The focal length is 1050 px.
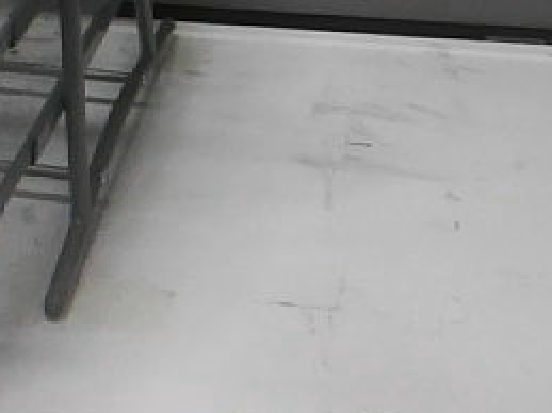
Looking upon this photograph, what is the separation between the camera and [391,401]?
0.448m

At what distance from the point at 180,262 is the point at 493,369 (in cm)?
15.7

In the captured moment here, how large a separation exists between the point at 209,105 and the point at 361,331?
207 mm

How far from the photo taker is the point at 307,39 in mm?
700

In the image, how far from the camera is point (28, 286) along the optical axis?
49.6 cm

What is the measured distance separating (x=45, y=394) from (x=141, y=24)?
26.7 centimetres

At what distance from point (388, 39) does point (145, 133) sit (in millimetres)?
190

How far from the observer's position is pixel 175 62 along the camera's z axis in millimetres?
671

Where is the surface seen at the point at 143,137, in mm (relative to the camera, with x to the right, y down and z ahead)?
(-76, -40, 603)

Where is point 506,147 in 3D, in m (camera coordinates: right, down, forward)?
(0.130, -0.033, 0.609)

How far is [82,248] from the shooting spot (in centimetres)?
50.8

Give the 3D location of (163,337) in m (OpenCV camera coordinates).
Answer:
(-0.051, 0.060, 0.473)

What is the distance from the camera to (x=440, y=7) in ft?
2.284

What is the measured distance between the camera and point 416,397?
0.450 metres

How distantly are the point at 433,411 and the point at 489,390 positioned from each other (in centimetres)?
2.9

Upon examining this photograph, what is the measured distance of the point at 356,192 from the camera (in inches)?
22.38

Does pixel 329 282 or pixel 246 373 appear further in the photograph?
pixel 329 282

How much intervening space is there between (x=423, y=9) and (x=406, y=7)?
0.036 feet

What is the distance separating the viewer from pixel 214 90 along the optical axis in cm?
64.6
